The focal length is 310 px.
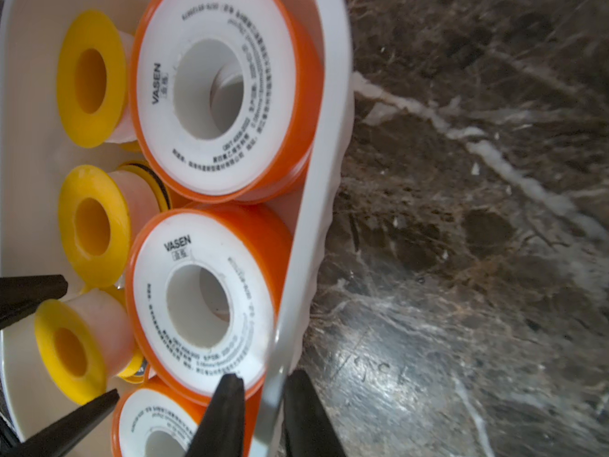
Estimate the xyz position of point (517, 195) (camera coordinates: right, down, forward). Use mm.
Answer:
(76, -12, 123)

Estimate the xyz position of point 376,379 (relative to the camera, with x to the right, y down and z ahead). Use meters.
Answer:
(0.032, 0.065, 0.152)

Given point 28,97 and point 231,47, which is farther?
point 28,97

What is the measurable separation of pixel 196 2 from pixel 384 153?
90 millimetres

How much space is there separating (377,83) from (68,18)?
0.476 ft

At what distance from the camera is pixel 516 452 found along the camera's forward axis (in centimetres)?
13.7

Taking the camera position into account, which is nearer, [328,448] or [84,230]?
[328,448]

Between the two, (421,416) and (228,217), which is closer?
(228,217)

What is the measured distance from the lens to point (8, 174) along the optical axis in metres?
0.13

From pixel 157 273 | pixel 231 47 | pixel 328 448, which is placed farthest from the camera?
pixel 157 273

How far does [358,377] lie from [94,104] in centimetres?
17.6

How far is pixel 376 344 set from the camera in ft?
0.49

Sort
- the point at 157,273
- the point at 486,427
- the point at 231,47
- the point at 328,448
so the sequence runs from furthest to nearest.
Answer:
the point at 486,427
the point at 157,273
the point at 231,47
the point at 328,448

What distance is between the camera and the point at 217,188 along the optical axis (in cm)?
10.4

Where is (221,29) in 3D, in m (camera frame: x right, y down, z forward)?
(-0.028, -0.061, 0.095)

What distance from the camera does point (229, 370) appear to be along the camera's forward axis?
11.2 centimetres

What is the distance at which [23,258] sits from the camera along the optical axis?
143 mm

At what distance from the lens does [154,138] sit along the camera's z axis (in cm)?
11.0

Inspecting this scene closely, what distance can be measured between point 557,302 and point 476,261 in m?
0.03

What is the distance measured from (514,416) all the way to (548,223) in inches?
2.81

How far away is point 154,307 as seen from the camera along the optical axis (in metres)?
0.12

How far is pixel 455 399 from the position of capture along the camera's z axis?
0.14 m

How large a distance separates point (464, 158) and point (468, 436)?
0.11 m
